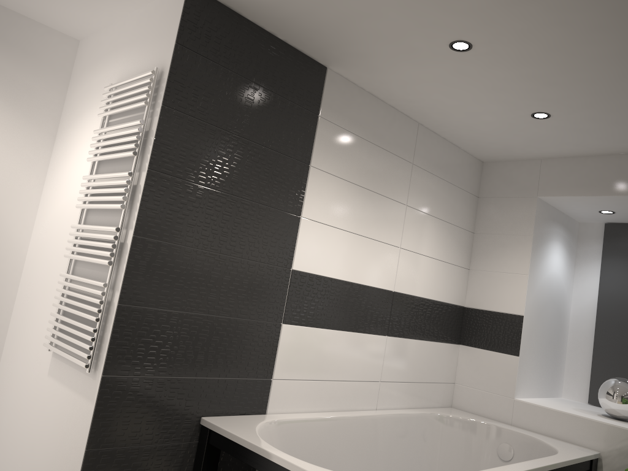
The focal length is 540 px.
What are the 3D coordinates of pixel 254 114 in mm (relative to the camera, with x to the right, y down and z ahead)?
(-289, -499, 2625)

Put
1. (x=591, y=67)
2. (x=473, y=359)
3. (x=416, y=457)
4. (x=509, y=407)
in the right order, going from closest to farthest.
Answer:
1. (x=591, y=67)
2. (x=416, y=457)
3. (x=509, y=407)
4. (x=473, y=359)

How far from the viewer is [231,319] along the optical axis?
2.55m

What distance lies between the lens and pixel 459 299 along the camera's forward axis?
399 centimetres

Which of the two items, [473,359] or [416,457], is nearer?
[416,457]

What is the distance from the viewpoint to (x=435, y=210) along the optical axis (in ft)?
12.3

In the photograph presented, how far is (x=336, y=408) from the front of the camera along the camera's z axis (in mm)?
3079

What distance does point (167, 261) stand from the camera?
2.31m

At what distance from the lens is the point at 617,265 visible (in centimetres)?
414

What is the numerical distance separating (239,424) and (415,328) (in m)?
1.56

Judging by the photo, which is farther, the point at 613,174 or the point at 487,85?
the point at 613,174

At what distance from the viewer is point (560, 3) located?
206cm

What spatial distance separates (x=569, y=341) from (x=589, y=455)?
1.35 meters

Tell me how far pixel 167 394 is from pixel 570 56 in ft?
7.57

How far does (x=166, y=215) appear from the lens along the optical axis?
2304 millimetres

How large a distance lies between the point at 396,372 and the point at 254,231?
1.48 meters

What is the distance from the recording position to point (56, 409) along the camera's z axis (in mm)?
2335

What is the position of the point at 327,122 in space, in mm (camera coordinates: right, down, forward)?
(72, -519, 2981)

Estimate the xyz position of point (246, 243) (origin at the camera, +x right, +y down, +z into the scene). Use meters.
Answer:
(-0.32, 0.12, 2.60)

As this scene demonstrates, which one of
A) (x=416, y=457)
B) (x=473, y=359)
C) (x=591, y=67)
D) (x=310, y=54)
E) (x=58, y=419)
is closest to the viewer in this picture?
(x=58, y=419)

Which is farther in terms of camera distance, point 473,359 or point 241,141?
point 473,359

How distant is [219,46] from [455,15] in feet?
3.43

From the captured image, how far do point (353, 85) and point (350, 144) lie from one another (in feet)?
1.12
